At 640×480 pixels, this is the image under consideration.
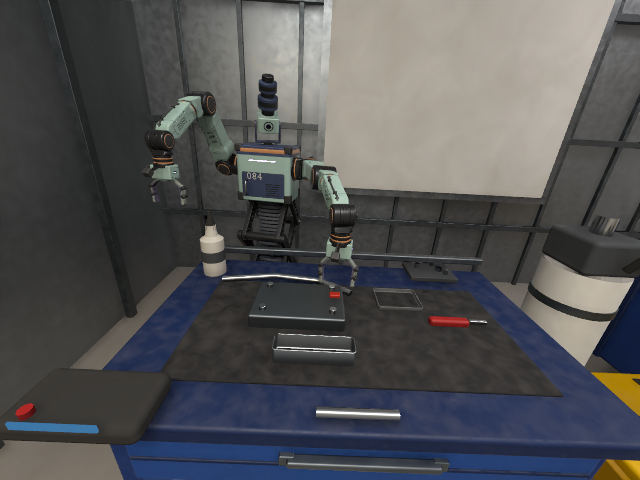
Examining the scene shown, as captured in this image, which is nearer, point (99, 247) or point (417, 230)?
point (99, 247)

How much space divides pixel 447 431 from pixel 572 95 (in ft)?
8.929

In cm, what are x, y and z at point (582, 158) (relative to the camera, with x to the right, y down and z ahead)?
(233.4, -72.5, 236.9)

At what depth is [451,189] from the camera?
234.7 centimetres

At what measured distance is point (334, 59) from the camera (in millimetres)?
1984

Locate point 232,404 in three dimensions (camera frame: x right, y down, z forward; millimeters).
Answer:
(-196, 368, 596)

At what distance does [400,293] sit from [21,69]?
203.5 centimetres

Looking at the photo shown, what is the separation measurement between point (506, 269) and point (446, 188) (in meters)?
1.227

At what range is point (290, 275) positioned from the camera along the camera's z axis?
1.080 meters

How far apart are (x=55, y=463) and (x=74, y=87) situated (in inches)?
73.06

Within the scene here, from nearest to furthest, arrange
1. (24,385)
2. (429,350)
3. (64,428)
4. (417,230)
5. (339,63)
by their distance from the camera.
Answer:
(64,428) < (429,350) < (24,385) < (339,63) < (417,230)

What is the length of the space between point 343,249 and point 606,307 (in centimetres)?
105.7

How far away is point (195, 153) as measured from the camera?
91.69 inches

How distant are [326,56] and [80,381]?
7.431 feet

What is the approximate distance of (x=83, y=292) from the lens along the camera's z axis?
1.682 metres

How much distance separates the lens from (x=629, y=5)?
6.423 ft

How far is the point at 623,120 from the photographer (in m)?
2.250

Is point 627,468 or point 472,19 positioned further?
point 472,19

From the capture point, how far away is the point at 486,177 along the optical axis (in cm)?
230.6

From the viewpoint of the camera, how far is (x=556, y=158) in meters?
2.256

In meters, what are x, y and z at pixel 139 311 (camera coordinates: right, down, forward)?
(-1.436, 0.569, 2.119)

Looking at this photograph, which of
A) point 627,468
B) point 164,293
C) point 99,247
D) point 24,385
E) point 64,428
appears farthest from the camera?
point 164,293
